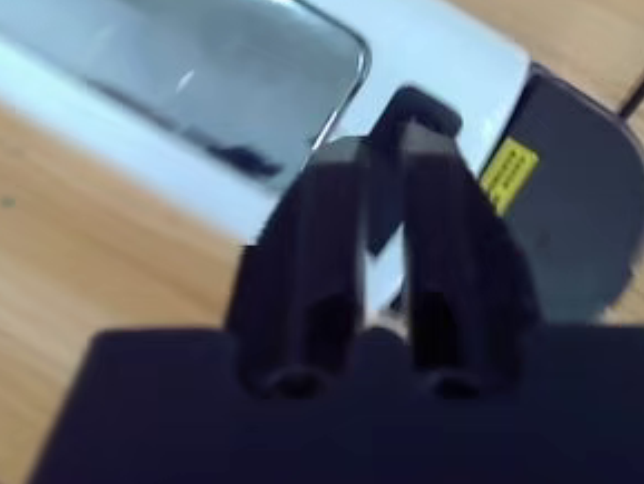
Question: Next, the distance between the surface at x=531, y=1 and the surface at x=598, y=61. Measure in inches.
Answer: It's about 2.1 inches.

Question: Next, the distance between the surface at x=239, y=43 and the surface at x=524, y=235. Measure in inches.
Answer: It's about 4.6 inches.

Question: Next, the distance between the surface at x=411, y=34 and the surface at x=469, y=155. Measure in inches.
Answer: It's about 1.4 inches.

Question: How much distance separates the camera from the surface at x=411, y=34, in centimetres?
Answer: The depth is 17.3 centimetres.

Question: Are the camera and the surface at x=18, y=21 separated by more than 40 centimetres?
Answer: No.

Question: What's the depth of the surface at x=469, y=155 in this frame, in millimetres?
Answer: 169 millimetres or so.

